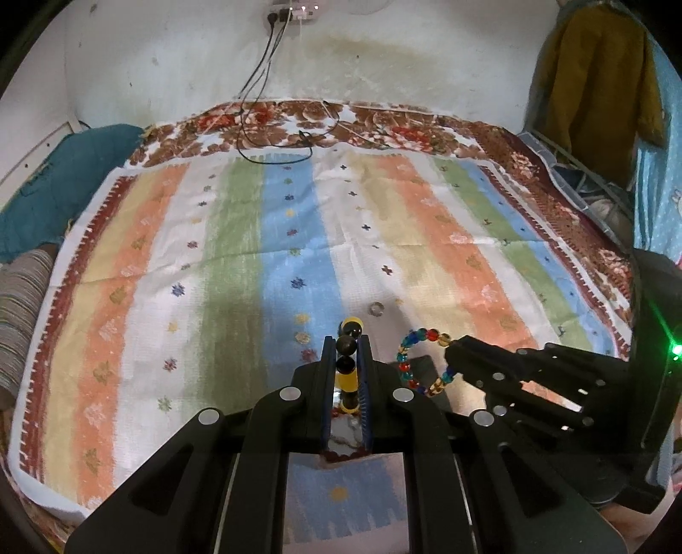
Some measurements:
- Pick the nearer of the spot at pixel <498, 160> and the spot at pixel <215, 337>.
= spot at pixel <215, 337>
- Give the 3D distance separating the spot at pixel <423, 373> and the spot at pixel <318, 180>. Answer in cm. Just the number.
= 47.6
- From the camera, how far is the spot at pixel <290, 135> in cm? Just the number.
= 70.9
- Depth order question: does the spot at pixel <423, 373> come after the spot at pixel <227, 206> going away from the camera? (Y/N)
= N
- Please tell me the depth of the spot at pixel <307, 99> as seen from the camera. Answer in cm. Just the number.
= 77.3
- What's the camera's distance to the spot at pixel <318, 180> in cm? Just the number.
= 56.6
